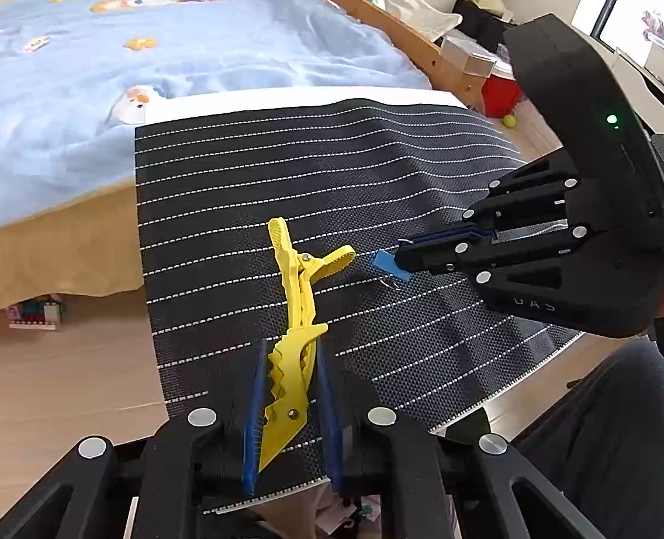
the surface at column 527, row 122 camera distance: 147.5 centimeters
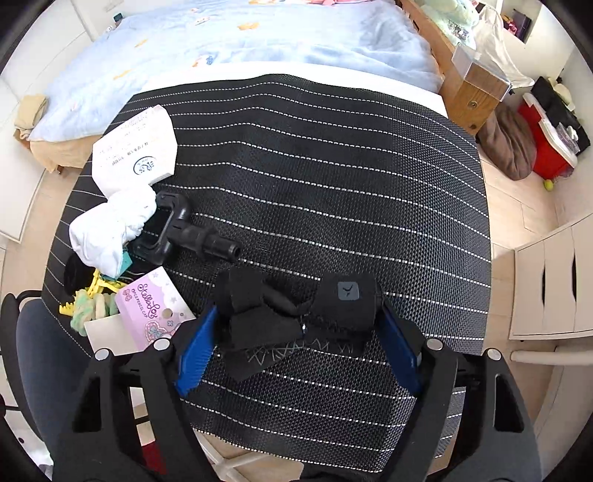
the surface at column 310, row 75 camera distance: 18.7 centimeters
